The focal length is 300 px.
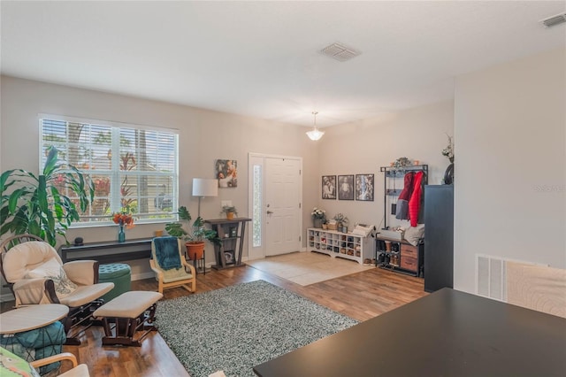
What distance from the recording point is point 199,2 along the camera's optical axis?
2.26 metres

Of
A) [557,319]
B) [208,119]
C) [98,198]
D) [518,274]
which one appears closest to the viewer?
[557,319]

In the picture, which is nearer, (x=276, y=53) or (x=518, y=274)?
(x=518, y=274)

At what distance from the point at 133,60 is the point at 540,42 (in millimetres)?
4110

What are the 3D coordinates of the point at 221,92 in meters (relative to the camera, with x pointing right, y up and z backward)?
(-0.90, 1.40, -4.40)

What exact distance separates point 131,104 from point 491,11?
4601mm

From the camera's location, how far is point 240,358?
8.11 ft

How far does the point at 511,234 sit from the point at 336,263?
3.02 m

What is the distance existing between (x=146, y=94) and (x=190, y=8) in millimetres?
2560

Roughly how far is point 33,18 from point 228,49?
1609 mm

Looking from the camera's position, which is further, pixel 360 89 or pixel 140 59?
pixel 360 89

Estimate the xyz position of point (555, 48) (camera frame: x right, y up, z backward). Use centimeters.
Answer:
(271, 139, -299)

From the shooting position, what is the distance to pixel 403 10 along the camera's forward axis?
7.66 ft

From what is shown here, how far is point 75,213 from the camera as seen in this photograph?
145 inches

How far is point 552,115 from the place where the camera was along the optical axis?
3010 millimetres

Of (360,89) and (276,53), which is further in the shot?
(360,89)

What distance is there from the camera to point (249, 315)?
10.9ft

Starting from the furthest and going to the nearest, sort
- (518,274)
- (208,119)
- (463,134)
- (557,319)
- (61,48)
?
(208,119) → (463,134) → (61,48) → (518,274) → (557,319)

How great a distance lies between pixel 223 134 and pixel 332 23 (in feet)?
11.3

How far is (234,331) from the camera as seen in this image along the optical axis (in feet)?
9.68

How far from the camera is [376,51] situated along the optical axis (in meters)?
3.06

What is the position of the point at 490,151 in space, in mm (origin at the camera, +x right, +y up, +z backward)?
(2360, 418, -3424)

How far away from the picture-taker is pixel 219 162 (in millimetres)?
5543
